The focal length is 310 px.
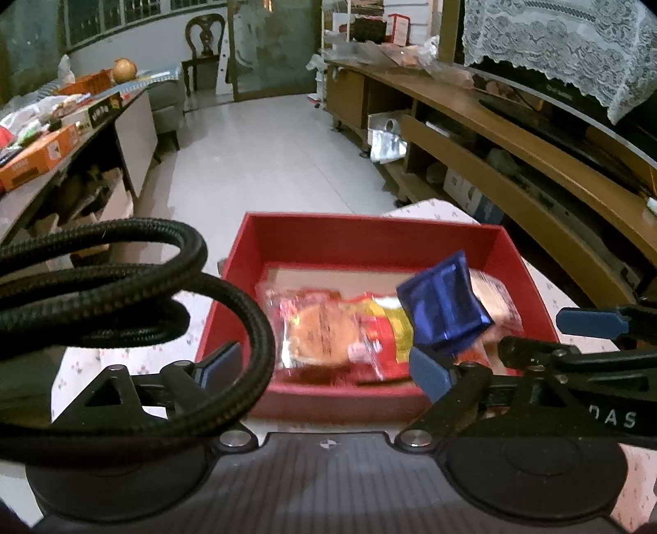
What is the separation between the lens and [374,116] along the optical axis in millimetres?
955

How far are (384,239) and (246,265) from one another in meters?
0.146

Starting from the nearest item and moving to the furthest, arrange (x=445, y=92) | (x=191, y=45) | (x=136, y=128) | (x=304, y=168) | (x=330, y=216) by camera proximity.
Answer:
(x=330, y=216) < (x=445, y=92) < (x=136, y=128) < (x=304, y=168) < (x=191, y=45)

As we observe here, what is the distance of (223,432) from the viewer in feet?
0.205

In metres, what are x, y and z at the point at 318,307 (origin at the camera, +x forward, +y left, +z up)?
(0.235, 0.008, -0.024)

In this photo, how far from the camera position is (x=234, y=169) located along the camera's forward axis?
117.8 cm

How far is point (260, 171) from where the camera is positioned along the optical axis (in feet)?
3.762

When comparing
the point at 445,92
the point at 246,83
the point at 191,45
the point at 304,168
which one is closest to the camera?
the point at 445,92

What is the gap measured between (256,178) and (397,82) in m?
0.629

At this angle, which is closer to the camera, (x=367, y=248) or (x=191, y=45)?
(x=367, y=248)

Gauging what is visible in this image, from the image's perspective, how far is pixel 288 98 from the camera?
2.105m

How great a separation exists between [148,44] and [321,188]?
10.677ft

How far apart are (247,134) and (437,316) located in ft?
5.137

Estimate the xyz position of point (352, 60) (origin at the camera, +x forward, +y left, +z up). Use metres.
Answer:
(1.085, -0.101, 0.931)

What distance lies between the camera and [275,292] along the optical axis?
285 mm

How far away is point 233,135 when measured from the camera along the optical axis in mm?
1489

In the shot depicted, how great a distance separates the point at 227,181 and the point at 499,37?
1.045 meters

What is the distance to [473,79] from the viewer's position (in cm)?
79.9

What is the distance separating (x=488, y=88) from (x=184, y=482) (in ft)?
3.837

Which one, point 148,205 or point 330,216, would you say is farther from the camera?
point 148,205

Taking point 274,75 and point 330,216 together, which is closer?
point 330,216

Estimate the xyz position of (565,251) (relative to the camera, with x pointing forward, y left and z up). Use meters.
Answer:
(0.380, -0.373, 0.041)

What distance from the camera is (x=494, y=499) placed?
0.122 feet
